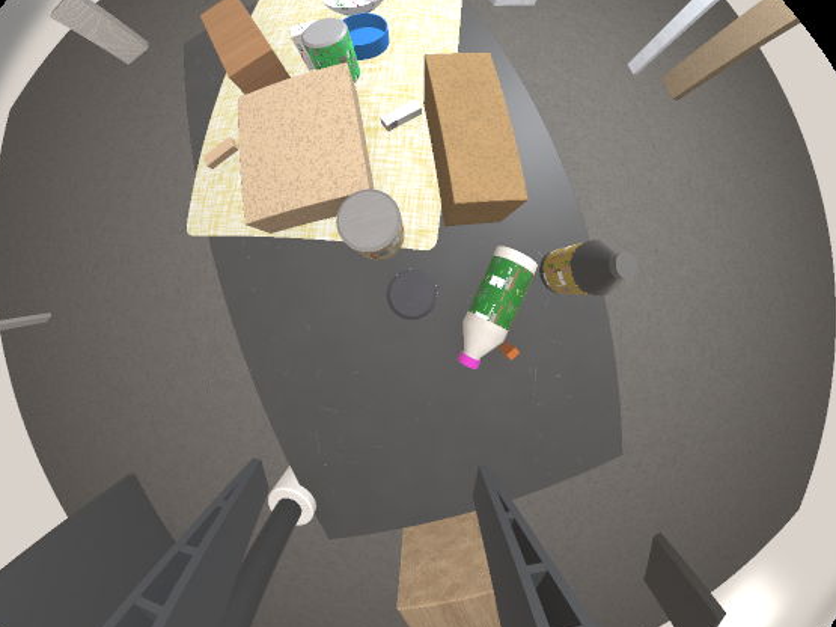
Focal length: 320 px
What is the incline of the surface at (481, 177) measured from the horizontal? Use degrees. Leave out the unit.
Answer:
0
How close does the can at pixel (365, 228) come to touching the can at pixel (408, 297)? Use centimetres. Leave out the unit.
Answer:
3.5
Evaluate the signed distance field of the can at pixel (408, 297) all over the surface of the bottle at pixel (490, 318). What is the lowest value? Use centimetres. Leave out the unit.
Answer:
5.1
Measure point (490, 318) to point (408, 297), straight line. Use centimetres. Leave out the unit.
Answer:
12.8
